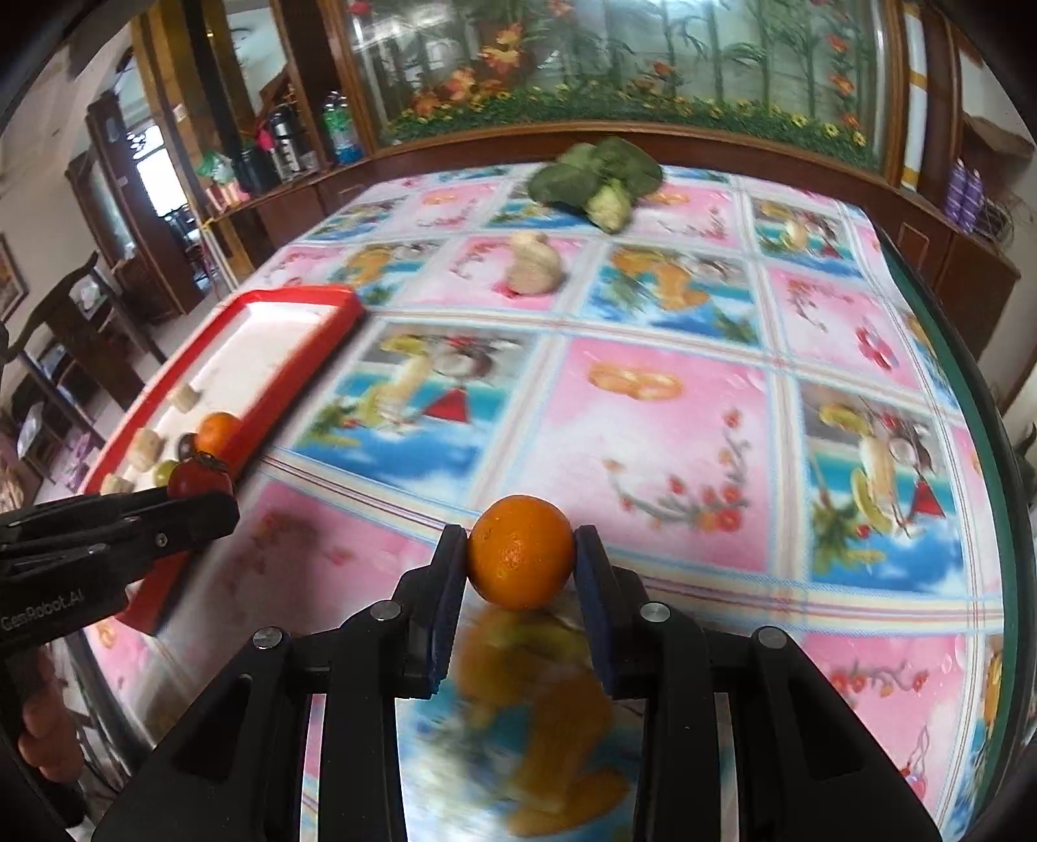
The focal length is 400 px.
the small red tomato at pixel (203, 475) observed depth: 12cm
required jaw opening for the orange at pixel (520, 542): 3cm
